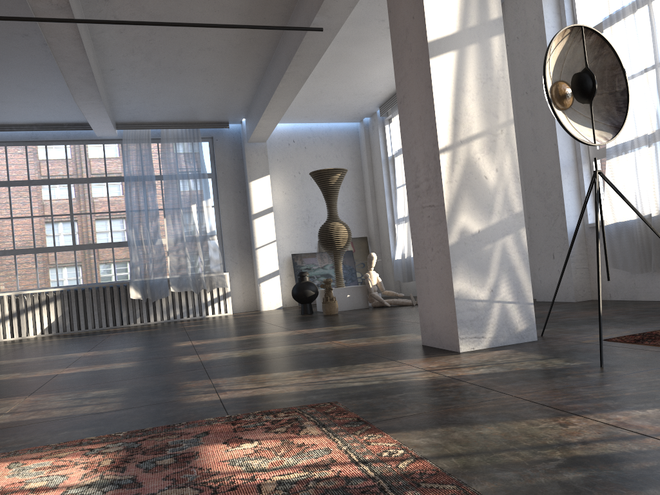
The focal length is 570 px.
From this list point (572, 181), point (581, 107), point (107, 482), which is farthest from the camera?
point (572, 181)

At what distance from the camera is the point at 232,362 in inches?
168

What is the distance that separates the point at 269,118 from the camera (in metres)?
10.2

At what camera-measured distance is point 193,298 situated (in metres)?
11.4

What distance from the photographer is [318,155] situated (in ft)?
41.7

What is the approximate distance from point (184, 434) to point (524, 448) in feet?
4.14

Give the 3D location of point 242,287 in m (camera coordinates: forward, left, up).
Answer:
(12.04, 2.37, -0.57)

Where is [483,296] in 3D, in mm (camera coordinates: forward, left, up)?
(3721, -840, -236)

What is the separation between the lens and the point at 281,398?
2774 millimetres

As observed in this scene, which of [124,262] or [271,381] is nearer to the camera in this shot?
[271,381]

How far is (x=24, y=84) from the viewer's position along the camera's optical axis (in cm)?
876

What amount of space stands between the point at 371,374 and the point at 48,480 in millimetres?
1763

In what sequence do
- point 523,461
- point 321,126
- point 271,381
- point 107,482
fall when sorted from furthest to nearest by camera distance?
point 321,126 → point 271,381 → point 107,482 → point 523,461

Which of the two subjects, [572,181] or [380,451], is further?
[572,181]

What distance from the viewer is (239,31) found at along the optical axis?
25.2ft

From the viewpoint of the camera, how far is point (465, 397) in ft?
7.93

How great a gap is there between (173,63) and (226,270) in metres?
4.67

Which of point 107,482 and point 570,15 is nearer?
point 107,482

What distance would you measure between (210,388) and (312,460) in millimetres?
1671

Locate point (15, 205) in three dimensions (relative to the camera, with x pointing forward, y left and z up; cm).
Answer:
(1078, 640, 102)

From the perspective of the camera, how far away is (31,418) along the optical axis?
9.54ft

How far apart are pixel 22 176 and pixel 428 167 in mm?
9818

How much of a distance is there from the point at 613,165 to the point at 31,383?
5.67 m
